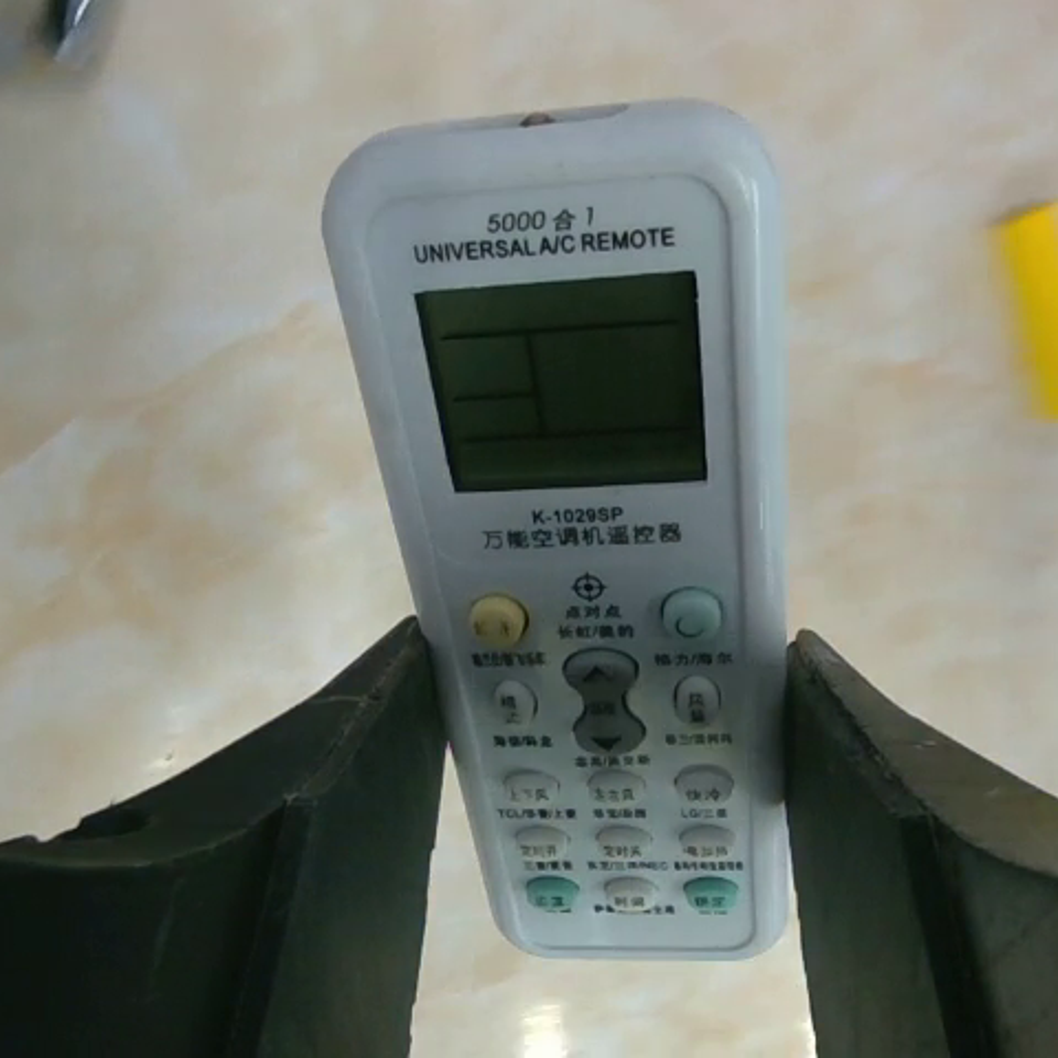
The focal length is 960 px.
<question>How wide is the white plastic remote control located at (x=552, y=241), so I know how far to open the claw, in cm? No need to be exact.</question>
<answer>~5 cm</answer>
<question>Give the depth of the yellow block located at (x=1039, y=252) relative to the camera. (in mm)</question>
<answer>~329 mm</answer>
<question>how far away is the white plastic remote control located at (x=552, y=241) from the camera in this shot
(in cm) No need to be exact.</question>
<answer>~10 cm</answer>
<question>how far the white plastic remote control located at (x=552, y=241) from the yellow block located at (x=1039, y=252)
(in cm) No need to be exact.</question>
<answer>~29 cm</answer>
